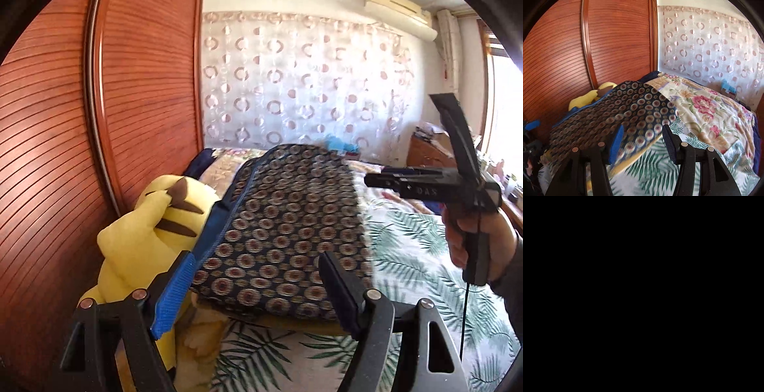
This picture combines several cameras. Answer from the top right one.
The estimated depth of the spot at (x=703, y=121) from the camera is 53.9 cm.
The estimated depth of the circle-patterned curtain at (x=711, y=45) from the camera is 98.3 cm.
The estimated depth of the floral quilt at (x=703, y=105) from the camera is 67.2 cm.
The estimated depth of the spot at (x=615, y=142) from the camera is 8.5 cm.
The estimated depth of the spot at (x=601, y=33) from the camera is 46.7 cm.
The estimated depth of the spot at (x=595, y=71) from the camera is 58.1 cm.
